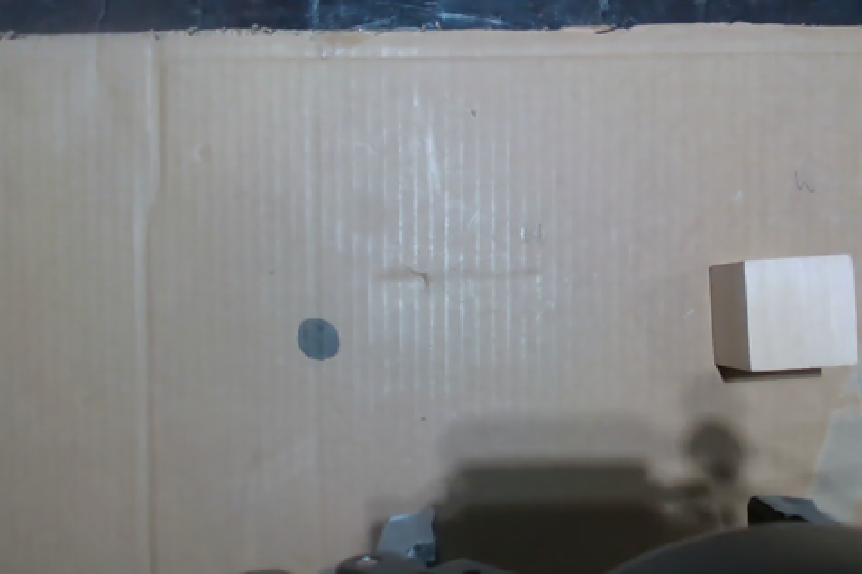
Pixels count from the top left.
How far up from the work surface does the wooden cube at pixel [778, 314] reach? 0.049m
